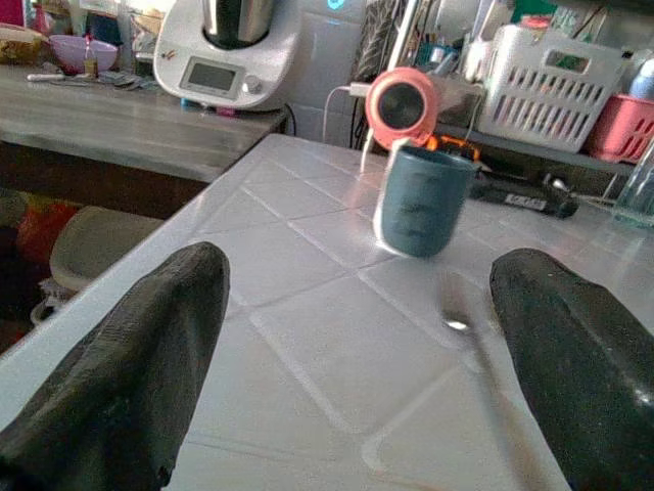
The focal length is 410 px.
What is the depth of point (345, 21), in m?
1.000
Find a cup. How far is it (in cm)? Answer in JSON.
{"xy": [425, 188], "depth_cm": 34.3}
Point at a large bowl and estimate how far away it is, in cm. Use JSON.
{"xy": [68, 48], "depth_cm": 91.0}
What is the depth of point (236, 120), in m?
0.820
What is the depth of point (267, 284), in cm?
28.6
